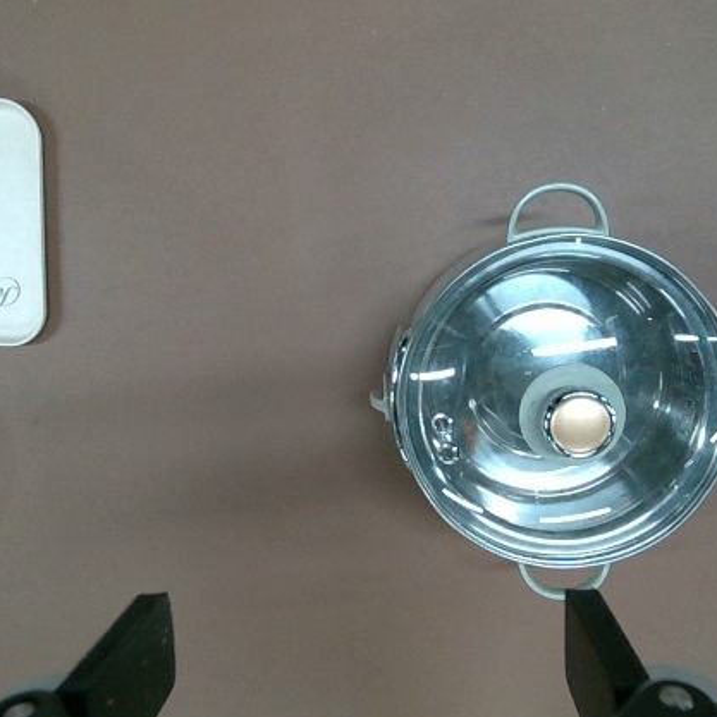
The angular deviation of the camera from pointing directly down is 11 degrees.
